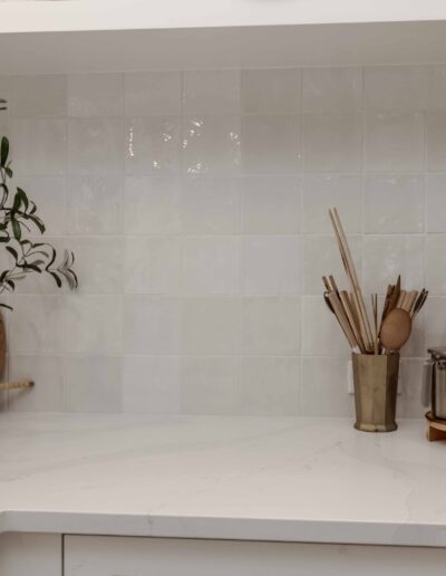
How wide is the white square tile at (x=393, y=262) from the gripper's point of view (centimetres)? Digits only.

10.3

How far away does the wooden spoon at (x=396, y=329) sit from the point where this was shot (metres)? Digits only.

1.633

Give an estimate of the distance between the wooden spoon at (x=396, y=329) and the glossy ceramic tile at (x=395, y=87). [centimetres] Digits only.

42.7

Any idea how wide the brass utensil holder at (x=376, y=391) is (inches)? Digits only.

2.7

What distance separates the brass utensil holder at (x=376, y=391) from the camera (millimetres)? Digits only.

1654

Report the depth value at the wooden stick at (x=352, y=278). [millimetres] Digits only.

1666

